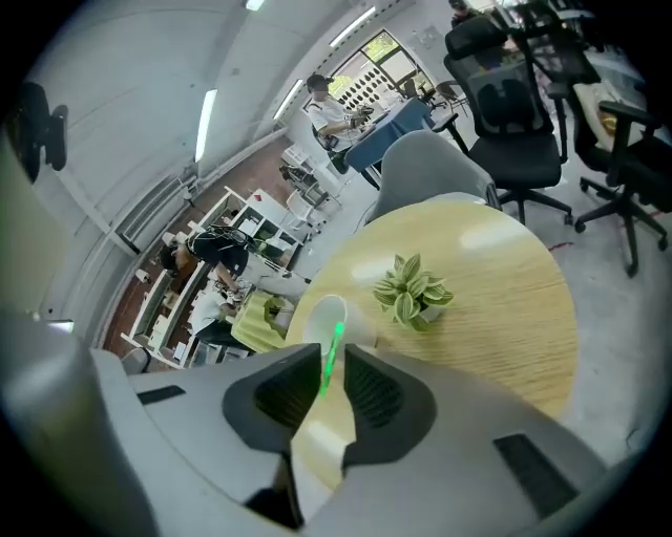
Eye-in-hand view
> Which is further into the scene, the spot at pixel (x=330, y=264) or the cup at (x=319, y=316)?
spot at pixel (x=330, y=264)
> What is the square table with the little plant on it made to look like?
The table is actually round rather than square, and its top looks like light wood.
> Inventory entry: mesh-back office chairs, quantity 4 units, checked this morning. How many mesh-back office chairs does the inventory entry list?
The entry lists 4 units.
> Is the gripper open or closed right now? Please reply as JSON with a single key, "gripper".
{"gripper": "open"}
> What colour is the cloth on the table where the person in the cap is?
The cloth is blue.
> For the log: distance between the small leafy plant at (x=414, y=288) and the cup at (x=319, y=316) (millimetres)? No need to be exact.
169
